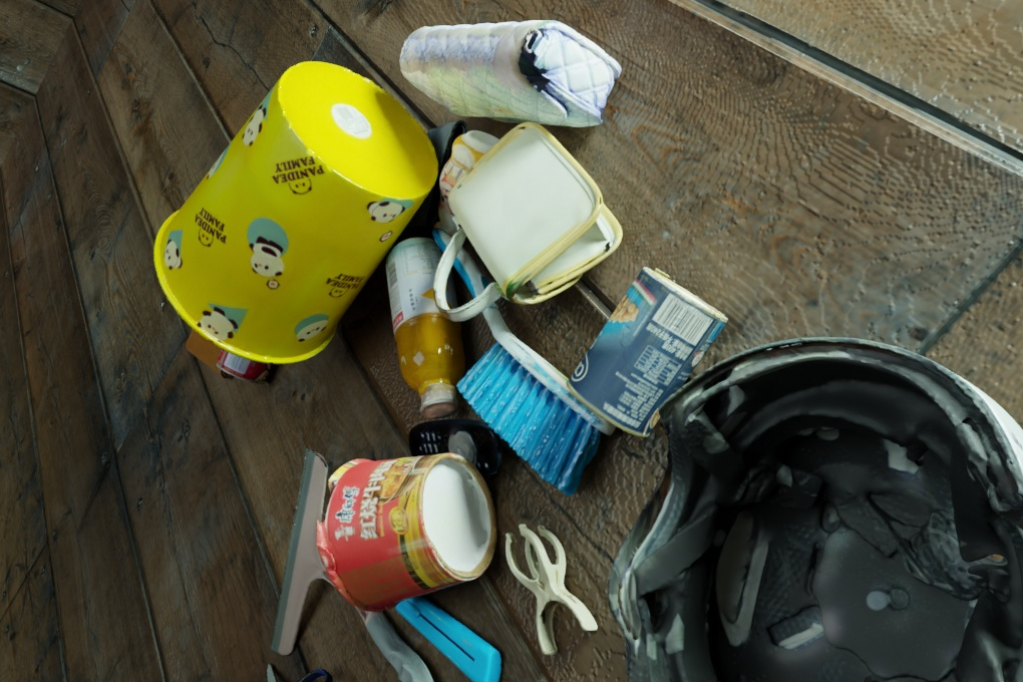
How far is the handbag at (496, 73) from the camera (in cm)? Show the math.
Endpoints: (398, 60), (617, 78)
Physical span: about 21.0 cm
Span in the image = sqrt((617 - 398)^2 + (78 - 60)^2) = 220 px
Focal length: about 920 px
Depth = focal length * physical span / span in the image = 920 * 21.0 / 220 = 87.8 cm
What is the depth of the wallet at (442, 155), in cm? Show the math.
Endpoints: (450, 122), (414, 237)
Physical span: about 13.2 cm
Span in the image = sqrt((450 - 414)^2 + (237 - 122)^2) = 121 px
Depth = focal length * physical span / span in the image = 920 * 13.2 / 121 = 100.4 cm
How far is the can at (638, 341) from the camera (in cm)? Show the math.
Endpoints: (688, 291), (601, 417)
Physical span: about 11.7 cm
Span in the image = sqrt((688 - 601)^2 + (417 - 291)^2) = 153 px
Depth = focal length * physical span / span in the image = 920 * 11.7 / 153 = 70.4 cm
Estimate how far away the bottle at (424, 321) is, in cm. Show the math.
Endpoints: (410, 238), (442, 418)
Physical span: about 18.2 cm
Span in the image = sqrt((442 - 410)^2 + (418 - 238)^2) = 183 px
Depth = focal length * physical span / span in the image = 920 * 18.2 / 183 = 91.5 cm
